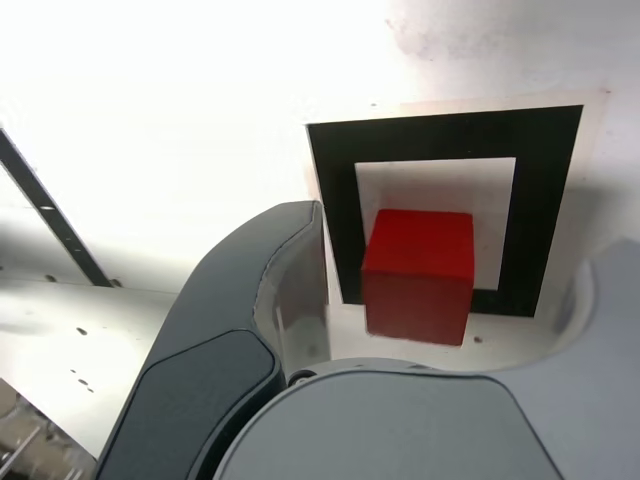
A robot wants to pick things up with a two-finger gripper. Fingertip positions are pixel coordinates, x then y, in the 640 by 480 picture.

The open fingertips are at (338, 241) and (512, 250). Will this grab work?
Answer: Yes

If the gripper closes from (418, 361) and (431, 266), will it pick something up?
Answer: No

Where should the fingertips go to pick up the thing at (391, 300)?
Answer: [[349, 250], [495, 266]]

